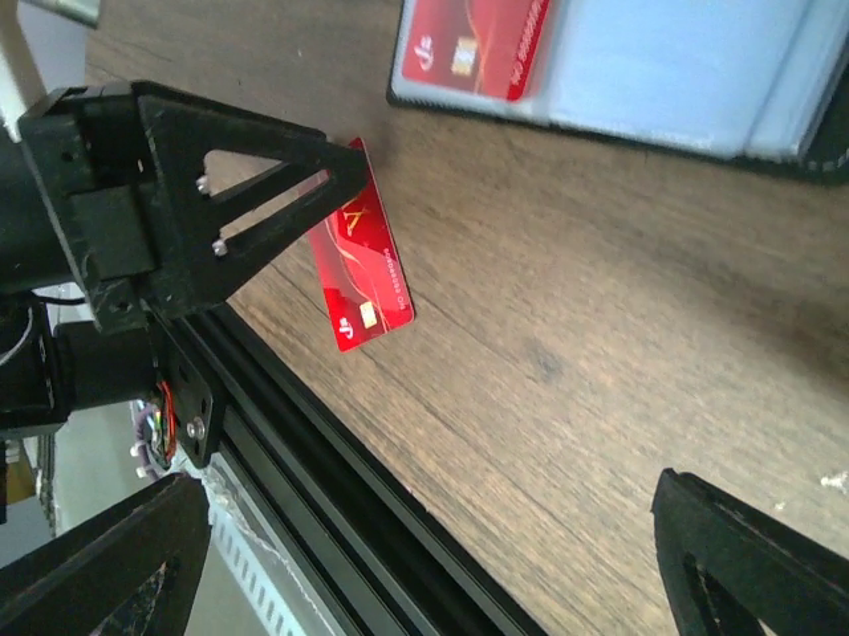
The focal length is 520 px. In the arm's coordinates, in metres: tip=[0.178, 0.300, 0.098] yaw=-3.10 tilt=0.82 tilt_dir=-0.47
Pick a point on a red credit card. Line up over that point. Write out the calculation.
Red credit card: at (366, 294)
Spot straight below the gripper: (622, 417)
Offset right in the picture ~ -0.114 m
Offset up in the picture ~ 0.036 m
Picture right, in the arm's axes = (cos(yaw), sin(yaw)) = (cos(-3.10), sin(-3.10)) = (-0.999, -0.042)
Picture up, in the arm's axes = (-sin(yaw), cos(yaw)) = (0.042, -0.999)
Move = offset right * picture right + offset up * picture up = -0.114 * (-0.999, -0.042) + 0.036 * (0.042, -0.999) = (0.115, -0.031) m
New position = tip + move = (0.178, 0.300) + (0.115, -0.031) = (0.293, 0.269) m
Distance to move = sqrt(0.115**2 + (-0.031)**2) = 0.119 m
Lined up already (within 0.02 m)? 0.119 >= 0.02, so no
